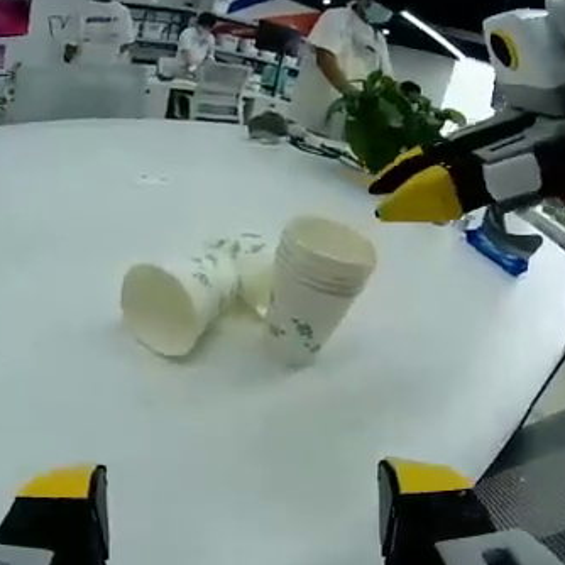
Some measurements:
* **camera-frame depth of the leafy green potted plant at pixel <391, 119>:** 669 mm
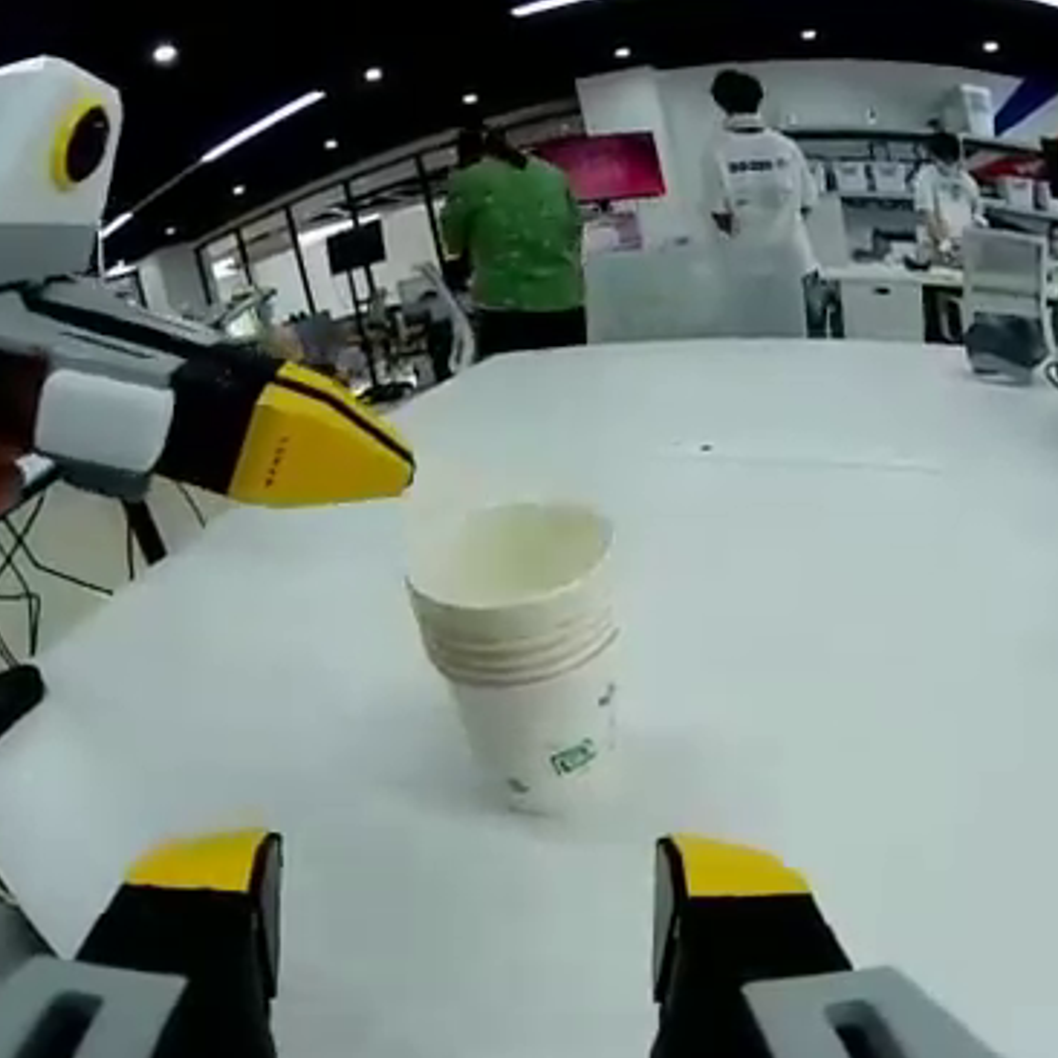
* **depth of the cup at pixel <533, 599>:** 184 mm
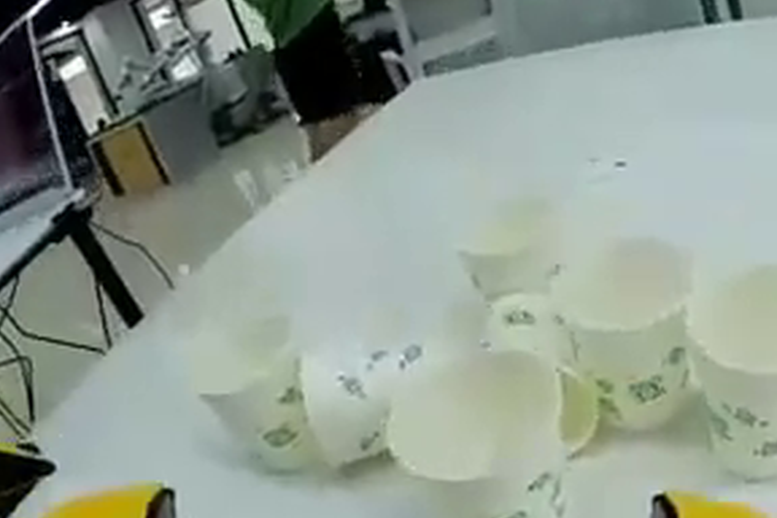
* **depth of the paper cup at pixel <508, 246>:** 324 mm
